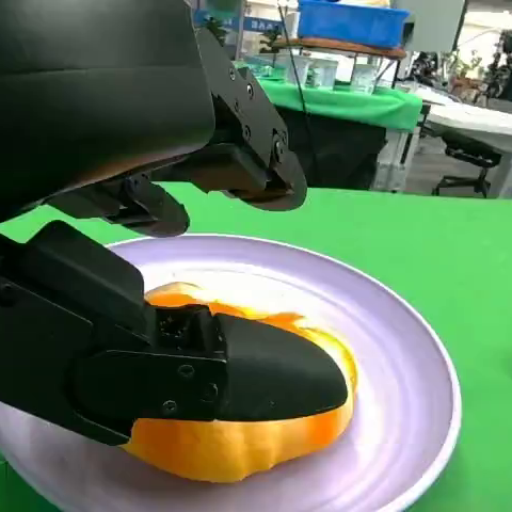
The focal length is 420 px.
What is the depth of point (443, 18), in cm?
109.5
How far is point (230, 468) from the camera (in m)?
0.13
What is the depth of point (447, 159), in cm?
388.2
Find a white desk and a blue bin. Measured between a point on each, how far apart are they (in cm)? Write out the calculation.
White desk: pixel (499, 128), depth ~ 95.7 cm
Blue bin: pixel (351, 20), depth ~ 89.9 cm
Difference in the image plane ~ 41.9 cm
Depth difference = 95.7 - 89.9 = 5.8 cm
Distance = sqrt(difference in the image plane**2 + depth difference**2) = sqrt(41.9**2 + 5.8**2) = 42.3 cm
